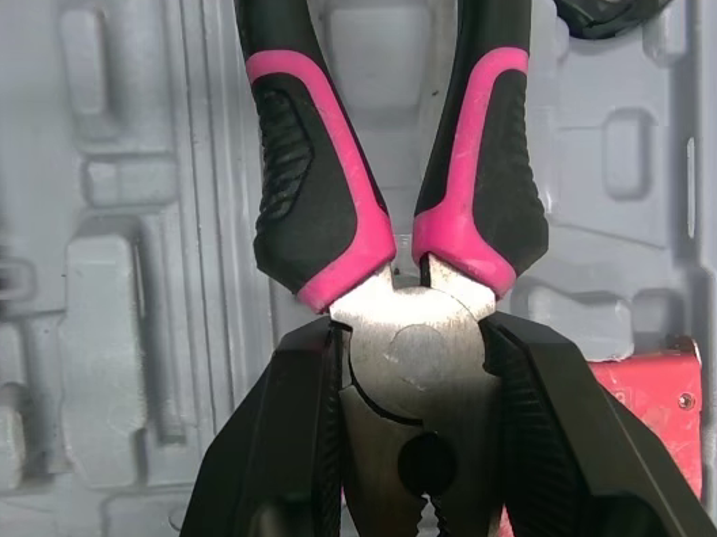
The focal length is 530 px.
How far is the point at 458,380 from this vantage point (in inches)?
3.17

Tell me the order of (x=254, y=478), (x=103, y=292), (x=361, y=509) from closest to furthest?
(x=254, y=478), (x=361, y=509), (x=103, y=292)

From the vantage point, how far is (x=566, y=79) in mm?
141

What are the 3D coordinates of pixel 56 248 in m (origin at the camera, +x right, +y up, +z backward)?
(-0.075, 0.005, -0.132)

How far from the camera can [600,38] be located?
0.140m

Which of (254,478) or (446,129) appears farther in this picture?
(446,129)

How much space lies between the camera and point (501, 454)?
0.080 metres

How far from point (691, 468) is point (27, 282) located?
174mm

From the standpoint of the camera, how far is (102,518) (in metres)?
0.141

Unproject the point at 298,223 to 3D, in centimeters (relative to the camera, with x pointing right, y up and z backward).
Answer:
(-0.9, 0.7, -8.2)

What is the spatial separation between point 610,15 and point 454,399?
0.367 ft

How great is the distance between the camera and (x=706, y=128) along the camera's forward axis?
0.139 meters

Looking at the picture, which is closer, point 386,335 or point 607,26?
point 386,335

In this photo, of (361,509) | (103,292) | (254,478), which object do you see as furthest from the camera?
(103,292)

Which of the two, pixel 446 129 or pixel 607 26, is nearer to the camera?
pixel 446 129

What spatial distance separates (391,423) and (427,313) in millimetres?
18

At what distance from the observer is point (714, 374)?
13.9 cm

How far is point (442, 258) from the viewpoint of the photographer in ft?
0.278

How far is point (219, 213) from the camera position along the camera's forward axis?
0.429 feet

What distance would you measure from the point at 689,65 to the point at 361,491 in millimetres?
134

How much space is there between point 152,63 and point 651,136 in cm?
12.9

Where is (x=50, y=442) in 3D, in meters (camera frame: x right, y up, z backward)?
(-0.080, -0.045, -0.136)
